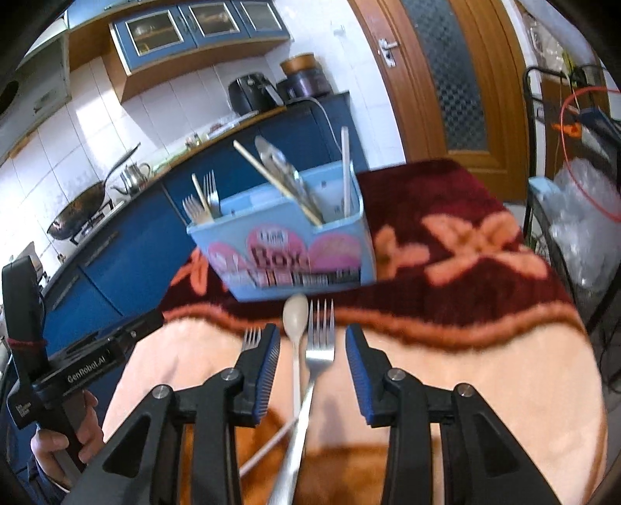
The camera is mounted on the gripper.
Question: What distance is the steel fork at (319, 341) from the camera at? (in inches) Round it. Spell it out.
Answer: eight inches

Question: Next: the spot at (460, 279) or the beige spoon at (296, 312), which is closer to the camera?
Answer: the spot at (460, 279)

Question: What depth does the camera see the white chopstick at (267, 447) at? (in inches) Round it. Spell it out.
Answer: six inches

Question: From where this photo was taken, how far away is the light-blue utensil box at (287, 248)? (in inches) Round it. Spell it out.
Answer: nine inches

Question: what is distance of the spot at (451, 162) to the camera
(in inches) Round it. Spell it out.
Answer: fifteen inches

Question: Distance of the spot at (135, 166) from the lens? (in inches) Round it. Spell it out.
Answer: thirty-two inches

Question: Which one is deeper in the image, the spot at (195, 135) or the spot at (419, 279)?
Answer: the spot at (195, 135)

